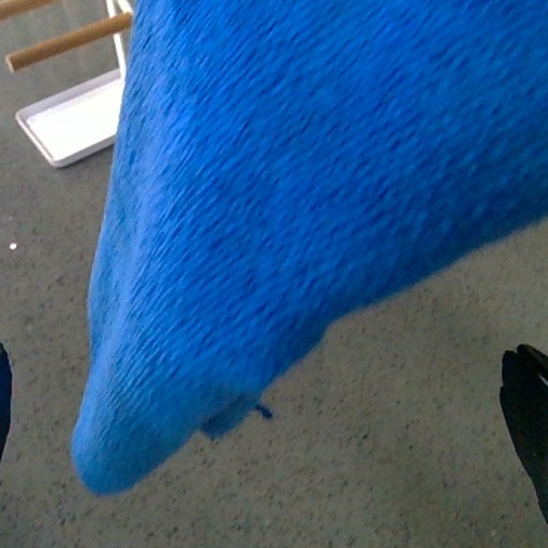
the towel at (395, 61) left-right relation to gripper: Right.
